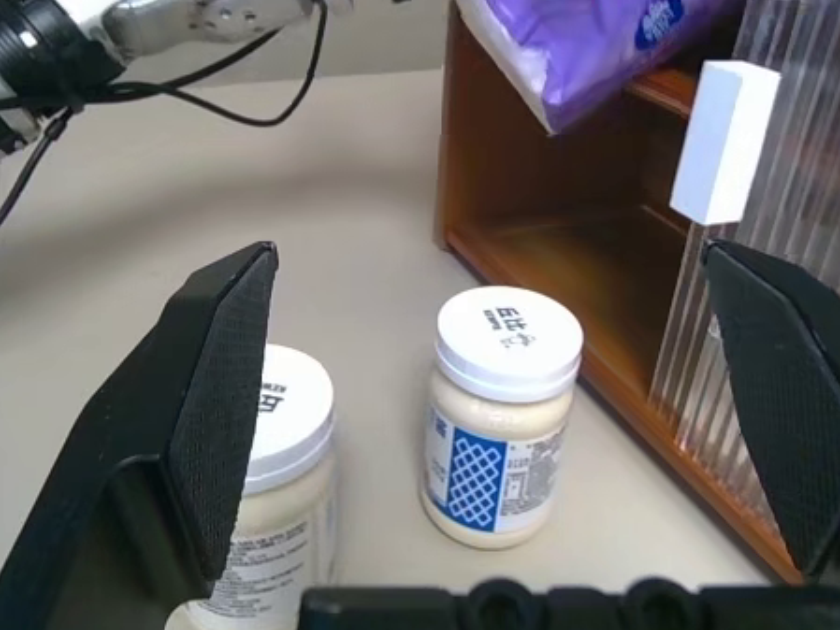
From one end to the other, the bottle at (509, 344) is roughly 102 mm.
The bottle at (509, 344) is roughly 50 mm across.
